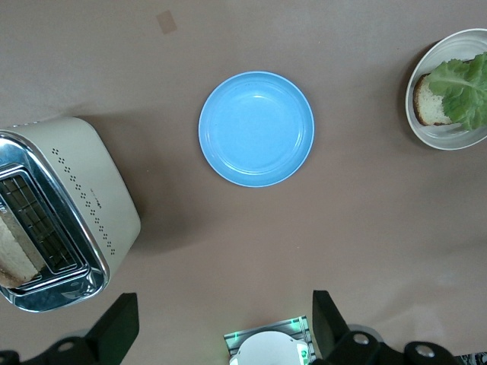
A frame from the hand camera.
If the toaster were knocked straight sideways toward the closer of the photo's left and right edges, which edge would it head for, right or left?
Answer: left
Is the toaster lost if only the right half of the frame is kept?
Answer: yes
